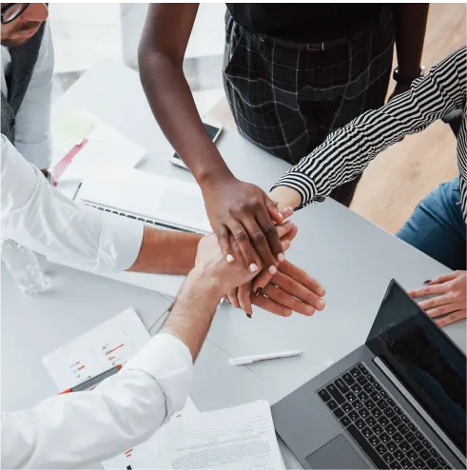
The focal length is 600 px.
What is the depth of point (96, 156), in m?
1.562
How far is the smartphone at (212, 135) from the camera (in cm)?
156.5
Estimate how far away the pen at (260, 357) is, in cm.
125.2
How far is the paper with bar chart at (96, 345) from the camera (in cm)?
126.7
